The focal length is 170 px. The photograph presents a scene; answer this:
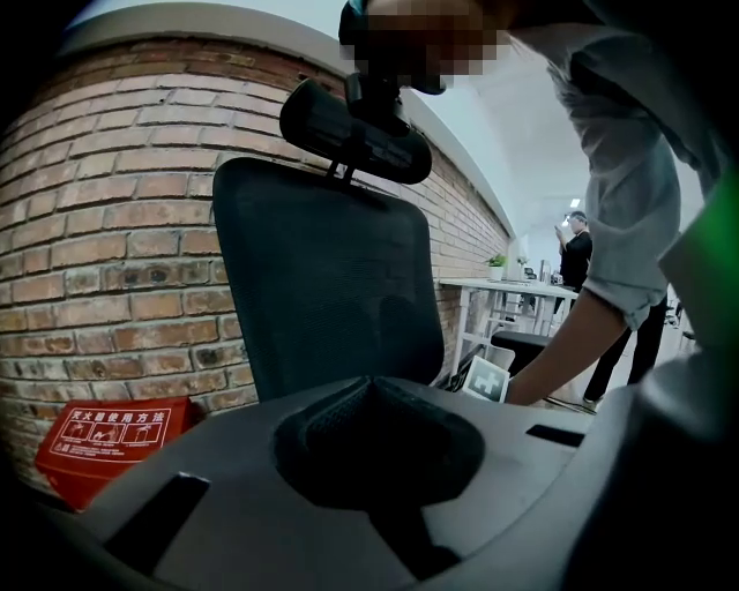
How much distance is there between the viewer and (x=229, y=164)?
220 mm

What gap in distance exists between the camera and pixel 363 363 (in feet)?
1.146

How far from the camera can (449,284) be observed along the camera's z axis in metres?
0.850

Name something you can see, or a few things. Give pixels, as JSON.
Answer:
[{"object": "person", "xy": [575, 249]}]

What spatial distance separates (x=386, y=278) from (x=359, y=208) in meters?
0.172

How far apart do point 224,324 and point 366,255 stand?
34.8 cm

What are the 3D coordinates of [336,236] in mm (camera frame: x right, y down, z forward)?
(-67, -110, 325)

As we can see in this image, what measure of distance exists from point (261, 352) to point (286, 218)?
22.5 centimetres

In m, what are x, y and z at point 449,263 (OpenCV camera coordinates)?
(0.416, -0.151, 0.867)

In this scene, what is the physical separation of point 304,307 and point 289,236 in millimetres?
126

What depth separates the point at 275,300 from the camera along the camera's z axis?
0.259 meters

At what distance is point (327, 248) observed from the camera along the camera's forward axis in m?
0.314

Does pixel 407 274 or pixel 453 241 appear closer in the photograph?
pixel 407 274

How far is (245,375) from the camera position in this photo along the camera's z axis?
1.119ft

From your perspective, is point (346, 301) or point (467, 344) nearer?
point (346, 301)

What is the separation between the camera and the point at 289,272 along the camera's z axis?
0.898 feet

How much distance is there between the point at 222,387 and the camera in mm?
305
